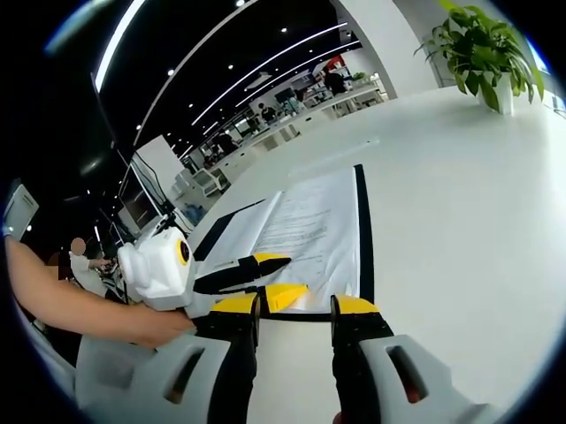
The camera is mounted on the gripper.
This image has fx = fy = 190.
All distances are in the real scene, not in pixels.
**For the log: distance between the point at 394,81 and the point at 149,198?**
284.6 cm

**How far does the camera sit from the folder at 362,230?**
23.2 cm

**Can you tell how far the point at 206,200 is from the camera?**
342.6 cm

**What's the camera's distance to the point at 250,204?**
53.9 cm

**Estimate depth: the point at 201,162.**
499.6 cm

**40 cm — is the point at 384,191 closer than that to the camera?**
yes

